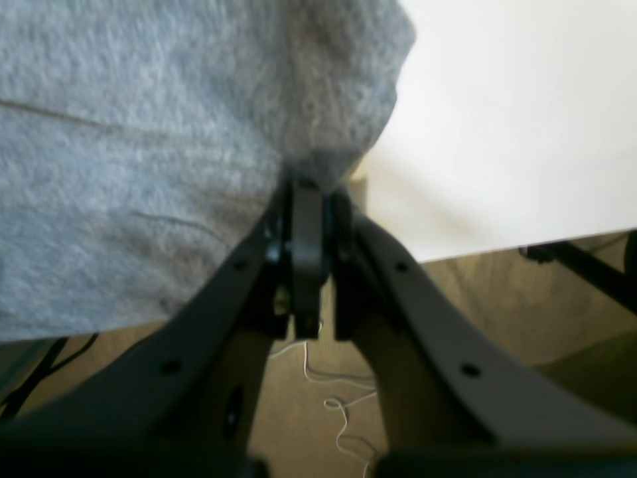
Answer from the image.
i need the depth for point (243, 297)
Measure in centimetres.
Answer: 7.5
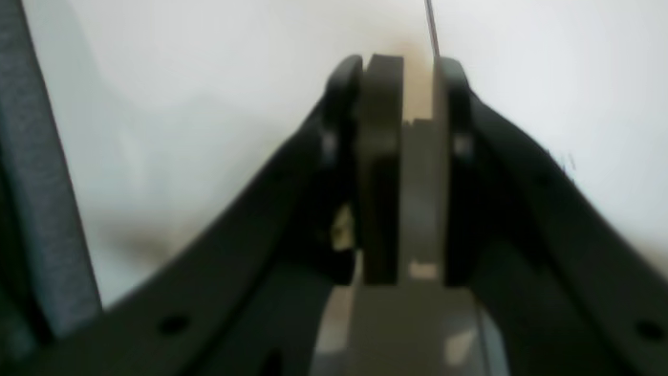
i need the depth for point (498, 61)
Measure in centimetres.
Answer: 15.1
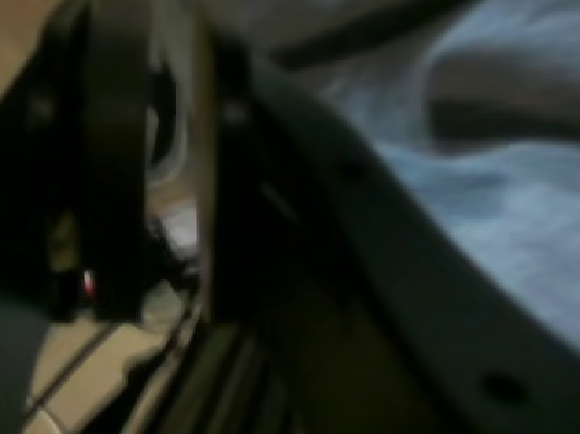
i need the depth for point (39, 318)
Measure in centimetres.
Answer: 8.9
